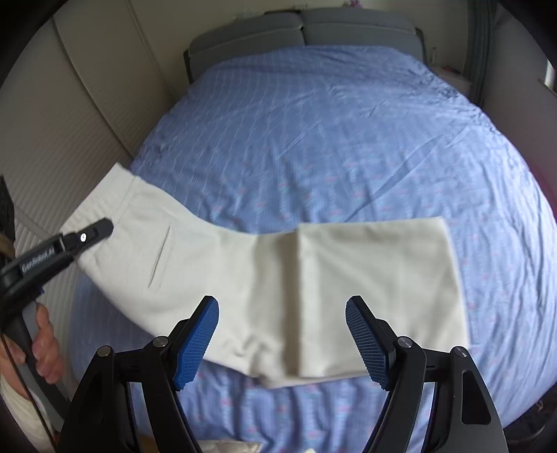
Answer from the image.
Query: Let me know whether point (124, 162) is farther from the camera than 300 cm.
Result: No
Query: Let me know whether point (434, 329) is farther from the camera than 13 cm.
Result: Yes
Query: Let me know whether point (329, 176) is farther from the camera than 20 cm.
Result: Yes
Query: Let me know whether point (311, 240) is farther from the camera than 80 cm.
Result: No
